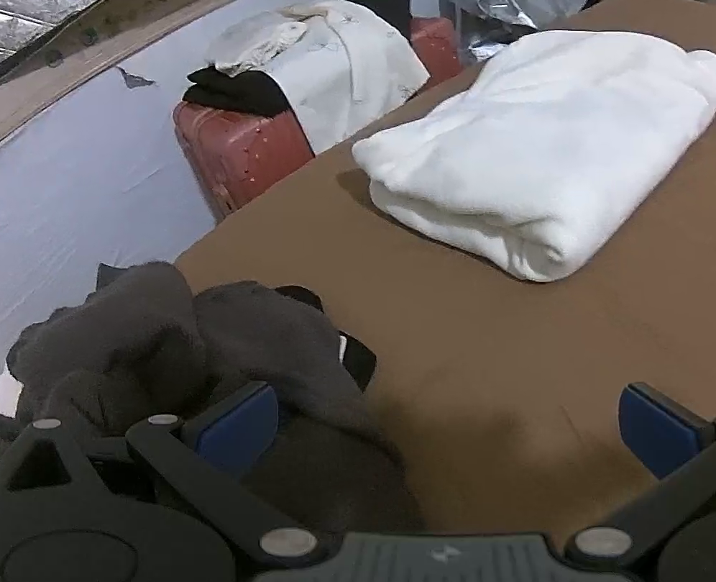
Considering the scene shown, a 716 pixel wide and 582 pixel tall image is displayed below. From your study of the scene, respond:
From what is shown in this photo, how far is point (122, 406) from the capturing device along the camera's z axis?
0.276 m

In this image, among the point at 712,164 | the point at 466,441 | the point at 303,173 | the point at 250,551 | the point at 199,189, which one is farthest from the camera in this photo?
the point at 199,189

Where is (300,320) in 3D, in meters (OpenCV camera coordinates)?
(-0.044, 0.022, 0.405)

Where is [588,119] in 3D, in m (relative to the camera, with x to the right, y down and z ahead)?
(0.210, -0.160, 0.446)

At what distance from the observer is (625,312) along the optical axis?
1.232ft

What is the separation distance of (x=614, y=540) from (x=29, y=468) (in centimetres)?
9.7

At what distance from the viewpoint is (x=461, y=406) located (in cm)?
37.6

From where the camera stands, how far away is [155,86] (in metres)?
0.817

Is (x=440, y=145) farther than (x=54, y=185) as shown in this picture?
No

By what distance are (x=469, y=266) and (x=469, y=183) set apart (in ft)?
0.244

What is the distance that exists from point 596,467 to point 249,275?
0.384m

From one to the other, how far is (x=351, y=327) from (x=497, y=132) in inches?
8.46

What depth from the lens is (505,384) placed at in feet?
1.229

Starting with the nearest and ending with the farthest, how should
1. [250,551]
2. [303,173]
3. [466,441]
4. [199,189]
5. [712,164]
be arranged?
[250,551], [466,441], [712,164], [303,173], [199,189]

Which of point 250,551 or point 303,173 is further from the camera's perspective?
point 303,173

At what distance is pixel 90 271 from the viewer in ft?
2.895

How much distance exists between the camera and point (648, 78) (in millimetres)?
471

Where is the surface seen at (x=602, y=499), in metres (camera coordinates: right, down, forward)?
(0.149, 0.133, 0.293)

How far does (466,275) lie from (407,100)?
372 mm

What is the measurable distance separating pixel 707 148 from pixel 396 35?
438 mm

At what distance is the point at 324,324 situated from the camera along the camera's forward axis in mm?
413

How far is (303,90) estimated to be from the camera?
0.665 meters

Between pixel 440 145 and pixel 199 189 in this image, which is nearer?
pixel 440 145
